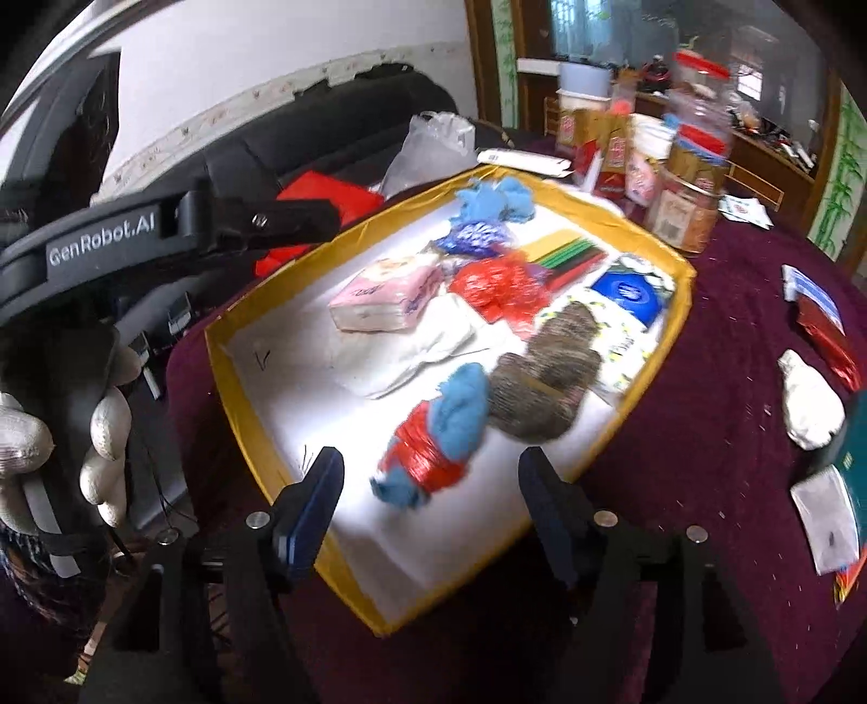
Query: Is the pink tissue pack at (x=385, y=295) narrow enough to grasp if the fingers open to 50 mm?
A: Yes
B: No
Result: B
Query: In the wrist camera image, does the yellow-rimmed white tray at (x=238, y=390) need to be moved right or left to be at the pink tissue pack at (x=385, y=295)?
A: right
B: left
Result: A
Query: Someone wants to drag the yellow-rimmed white tray at (x=238, y=390) to the white cloth at (x=411, y=352). Do they drag it right or left in the picture?
A: left
B: right
Result: B
